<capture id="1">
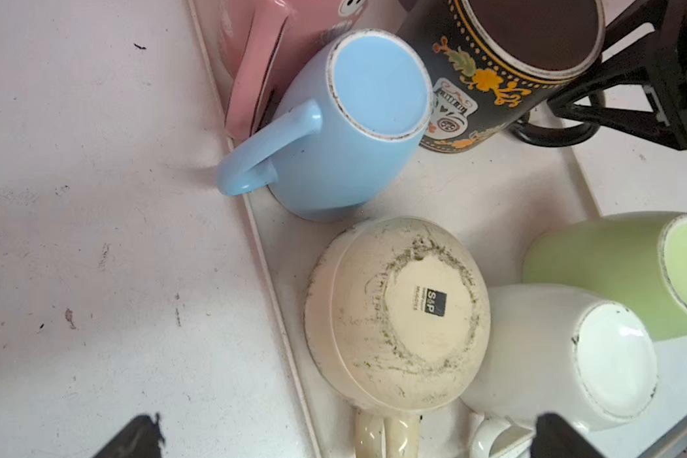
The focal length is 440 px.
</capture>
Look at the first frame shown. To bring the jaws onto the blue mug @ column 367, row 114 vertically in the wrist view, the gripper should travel twenty-seven millimetres up.
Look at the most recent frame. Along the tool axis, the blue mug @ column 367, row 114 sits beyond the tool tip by one hundred thirty-eight millimetres.
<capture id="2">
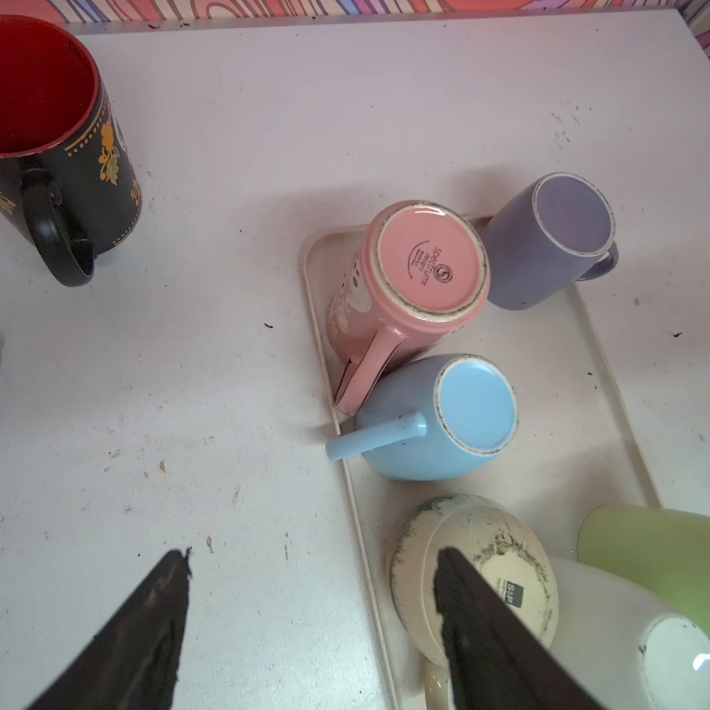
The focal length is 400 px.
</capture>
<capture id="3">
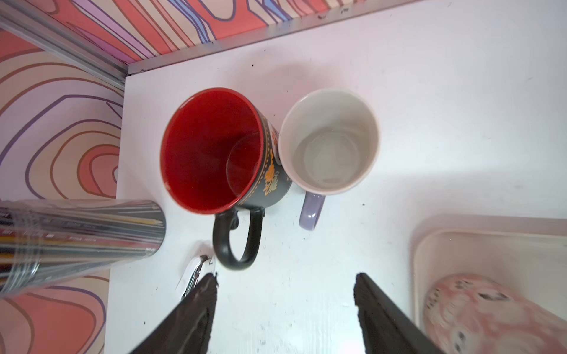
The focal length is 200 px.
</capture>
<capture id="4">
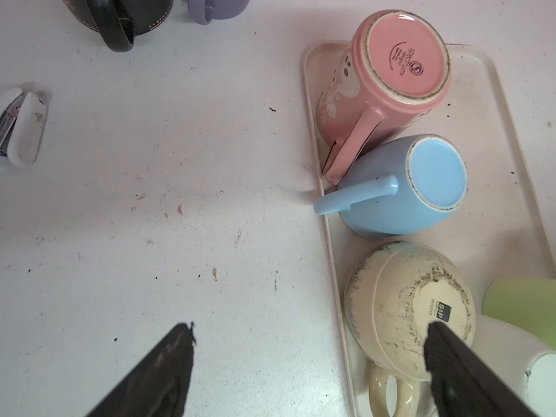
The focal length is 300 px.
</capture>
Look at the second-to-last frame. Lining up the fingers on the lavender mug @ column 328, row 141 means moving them fifty-eight millimetres to the right and nine millimetres up.
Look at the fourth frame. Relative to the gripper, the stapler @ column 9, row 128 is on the left.
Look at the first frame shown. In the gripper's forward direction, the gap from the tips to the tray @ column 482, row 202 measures two hundred thirty-six millimetres.
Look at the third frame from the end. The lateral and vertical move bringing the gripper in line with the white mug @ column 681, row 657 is two hundred three millimetres to the right and one hundred fifty millimetres down.
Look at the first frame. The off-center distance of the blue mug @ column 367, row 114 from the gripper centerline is twelve millimetres to the right.
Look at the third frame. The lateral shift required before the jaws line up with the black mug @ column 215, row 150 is eighty-four millimetres to the left.
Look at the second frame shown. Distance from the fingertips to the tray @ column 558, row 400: three hundred fifty-four millimetres.
